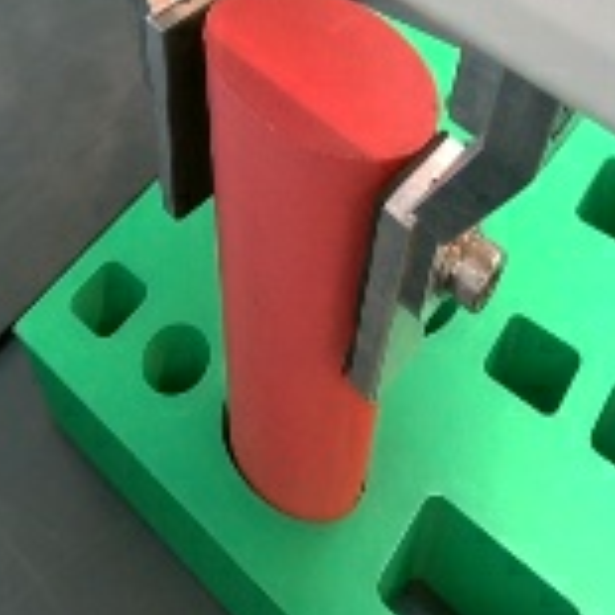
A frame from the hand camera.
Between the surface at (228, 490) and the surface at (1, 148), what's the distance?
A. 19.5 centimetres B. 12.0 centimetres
A
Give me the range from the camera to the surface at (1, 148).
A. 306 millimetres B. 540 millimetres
A
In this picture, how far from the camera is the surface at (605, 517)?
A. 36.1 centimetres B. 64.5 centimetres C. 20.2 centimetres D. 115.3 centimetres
C
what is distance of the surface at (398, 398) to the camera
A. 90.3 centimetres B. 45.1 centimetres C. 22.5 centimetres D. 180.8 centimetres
C
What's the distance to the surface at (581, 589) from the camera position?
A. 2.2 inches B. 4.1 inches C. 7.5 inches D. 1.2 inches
C
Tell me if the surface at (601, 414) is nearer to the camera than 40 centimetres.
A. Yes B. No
A
